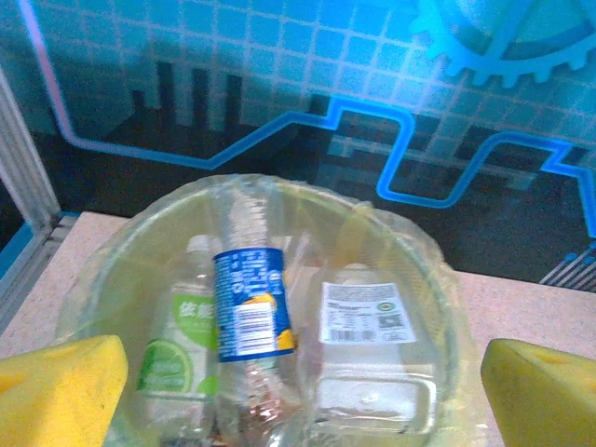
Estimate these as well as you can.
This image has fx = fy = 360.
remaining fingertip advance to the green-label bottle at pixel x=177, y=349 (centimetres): 12.4
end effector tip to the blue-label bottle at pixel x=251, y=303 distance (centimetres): 16.4
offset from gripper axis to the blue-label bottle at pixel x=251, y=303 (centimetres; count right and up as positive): [-3.6, -9.1]
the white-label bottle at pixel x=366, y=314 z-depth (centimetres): 26.0
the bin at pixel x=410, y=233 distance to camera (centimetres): 32.9
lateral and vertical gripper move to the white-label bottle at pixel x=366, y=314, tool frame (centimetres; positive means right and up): [4.5, -10.4]
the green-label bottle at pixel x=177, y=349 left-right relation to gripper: left
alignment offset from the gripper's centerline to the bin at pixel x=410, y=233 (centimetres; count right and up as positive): [9.7, -8.5]
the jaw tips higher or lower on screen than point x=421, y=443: higher
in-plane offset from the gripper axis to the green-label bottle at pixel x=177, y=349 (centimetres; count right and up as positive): [-9.2, -13.0]
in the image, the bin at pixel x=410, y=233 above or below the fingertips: above
